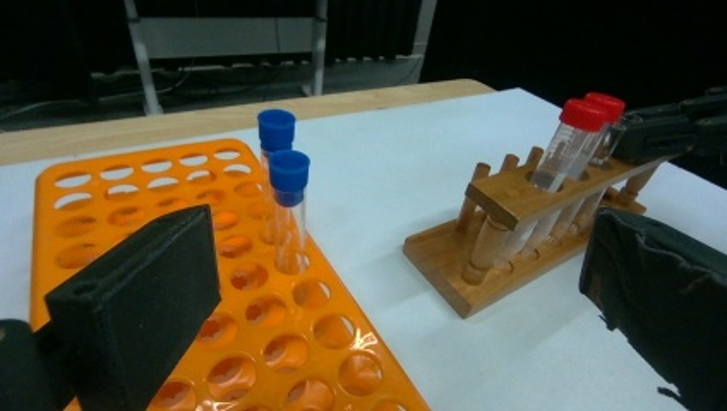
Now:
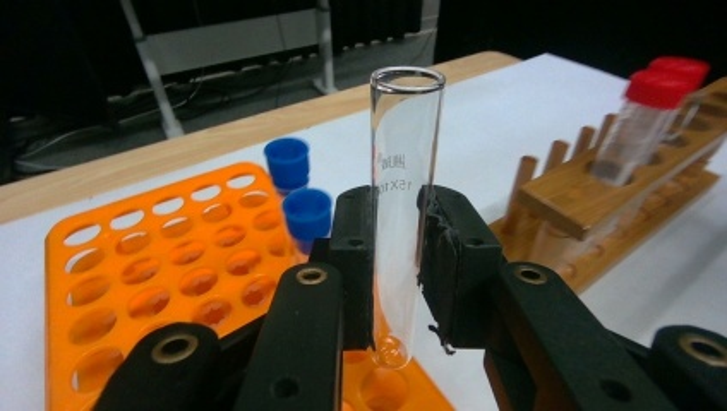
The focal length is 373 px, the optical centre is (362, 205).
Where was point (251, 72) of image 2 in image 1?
[241, 70]
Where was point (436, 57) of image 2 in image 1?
[421, 79]
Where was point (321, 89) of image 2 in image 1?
[309, 95]
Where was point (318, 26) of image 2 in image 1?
[313, 35]
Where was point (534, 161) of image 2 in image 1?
[487, 167]
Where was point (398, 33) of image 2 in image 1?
[390, 54]
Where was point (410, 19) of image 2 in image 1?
[403, 42]
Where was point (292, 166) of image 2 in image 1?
[280, 132]
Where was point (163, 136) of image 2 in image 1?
[143, 119]
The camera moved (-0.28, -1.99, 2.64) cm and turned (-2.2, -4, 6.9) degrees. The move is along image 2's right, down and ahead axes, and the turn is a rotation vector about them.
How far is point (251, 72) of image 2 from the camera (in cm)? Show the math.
Same point in image 1: (241, 70)
Lens distortion: small
Without the rotation = (241, 70) rotated by (2.2, 4, -6.9) degrees = (252, 71)
Disparity in x = 252 - 251 = 1 px, too small to triangulate
Depth: about 206.5 cm
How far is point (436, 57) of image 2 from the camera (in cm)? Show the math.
Same point in image 1: (421, 79)
Lens distortion: small
Without the rotation = (421, 79) rotated by (2.2, 4, -6.9) degrees = (432, 53)
Disparity in x = 432 - 436 = -4 px, too small to triangulate
Depth: about 155.0 cm
